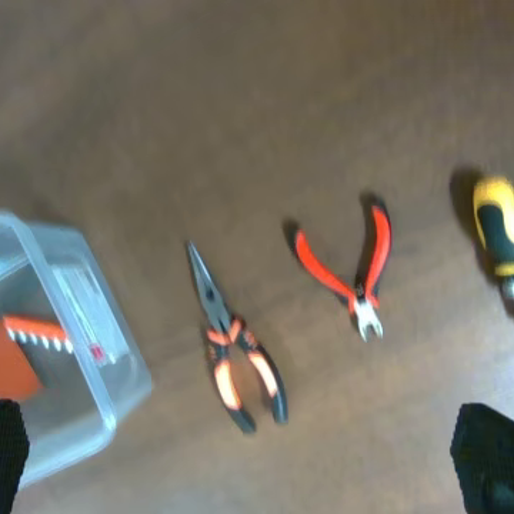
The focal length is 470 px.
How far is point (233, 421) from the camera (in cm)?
40.1
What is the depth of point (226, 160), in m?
0.39
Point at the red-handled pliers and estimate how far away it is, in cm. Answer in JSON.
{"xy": [359, 297], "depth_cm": 36.2}
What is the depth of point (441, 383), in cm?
36.0
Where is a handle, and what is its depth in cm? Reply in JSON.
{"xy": [501, 227], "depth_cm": 32.0}
